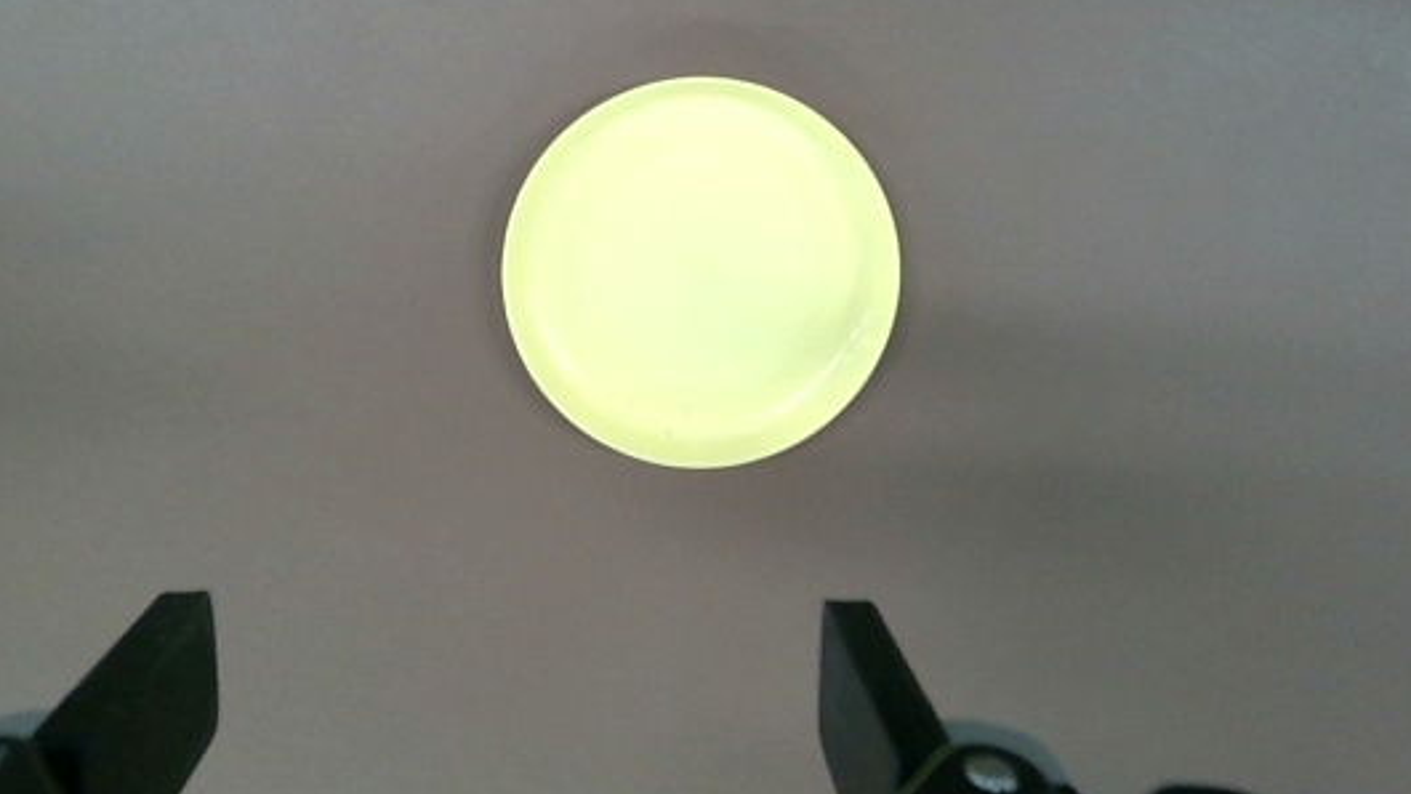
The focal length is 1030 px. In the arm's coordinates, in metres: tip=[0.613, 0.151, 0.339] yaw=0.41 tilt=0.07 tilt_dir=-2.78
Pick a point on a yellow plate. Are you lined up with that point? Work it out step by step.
Yellow plate: at (701, 249)
Where the gripper would land: (617, 292)
Error right in the image ~ 0.040 m
Error up in the image ~ 0.020 m
Image right, in the arm's axes = (cos(yaw), sin(yaw)) = (cos(0.41), sin(0.41)) = (0.917, 0.399)
Image up, in the arm's axes = (-sin(yaw), cos(yaw)) = (-0.399, 0.917)
Move = error right * image right + error up * image up = 0.040 * (0.917, 0.399) + 0.020 * (-0.399, 0.917) = (0.029, 0.034) m
New position = tip + move = (0.613, 0.151) + (0.029, 0.034) = (0.642, 0.185) m
Length of the move = sqrt(0.029**2 + 0.034**2) = 0.045 m
Lined up (within 0.02 m)? 0.045 >= 0.02, so no
